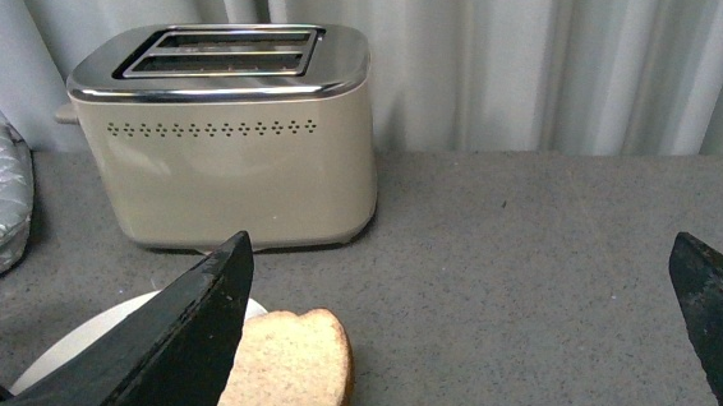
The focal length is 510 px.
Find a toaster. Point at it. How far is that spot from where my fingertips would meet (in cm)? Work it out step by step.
Where the fingertips would meet: at (449, 245), depth ≈ 10.0 cm
Toaster: at (222, 130), depth ≈ 41.4 cm
Ahead = object depth - fingertip depth = 41.4 - 10.0 = 31.4 cm
Right of the fingertips ≈ -16.0 cm
Down from the fingertips ≈ -2.3 cm
Distance = sqrt(ahead^2 + right^2 + down^2) = sqrt(31.4^2 + (-16.0)^2 + (-2.3)^2) = 35.3 cm
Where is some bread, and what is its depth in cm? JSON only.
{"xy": [290, 381], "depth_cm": 31.3}
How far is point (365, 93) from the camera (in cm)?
44.3
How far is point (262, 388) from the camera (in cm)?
31.0
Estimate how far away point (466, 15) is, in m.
0.621
